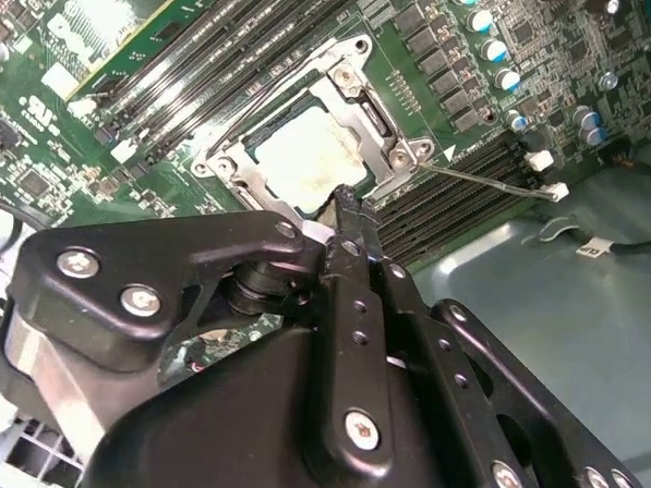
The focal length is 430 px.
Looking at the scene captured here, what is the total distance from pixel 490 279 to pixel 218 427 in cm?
18.7

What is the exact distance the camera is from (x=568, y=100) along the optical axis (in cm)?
19.8

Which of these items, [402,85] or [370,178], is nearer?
[402,85]

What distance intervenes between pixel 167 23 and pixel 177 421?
14.9cm

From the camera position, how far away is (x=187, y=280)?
83mm

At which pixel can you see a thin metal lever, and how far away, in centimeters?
[493,180], 21.4 centimeters

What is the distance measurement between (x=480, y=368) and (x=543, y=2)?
0.512ft

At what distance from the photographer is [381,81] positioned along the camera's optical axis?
0.628ft

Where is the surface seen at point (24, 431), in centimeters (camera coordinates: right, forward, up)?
(-16.4, 22.9, -10.2)

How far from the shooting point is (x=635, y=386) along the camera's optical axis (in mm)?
146

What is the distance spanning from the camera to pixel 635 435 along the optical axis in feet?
0.444

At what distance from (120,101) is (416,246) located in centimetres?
16.2

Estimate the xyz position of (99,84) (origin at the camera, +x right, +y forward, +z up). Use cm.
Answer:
(-8.7, 16.4, 6.2)

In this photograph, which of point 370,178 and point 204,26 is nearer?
point 204,26

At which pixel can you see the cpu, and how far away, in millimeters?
(302,157), 201 millimeters

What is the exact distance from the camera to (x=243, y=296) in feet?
0.346

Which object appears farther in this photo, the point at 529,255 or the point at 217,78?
the point at 529,255

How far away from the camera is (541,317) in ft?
0.611

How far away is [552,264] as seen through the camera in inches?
7.97
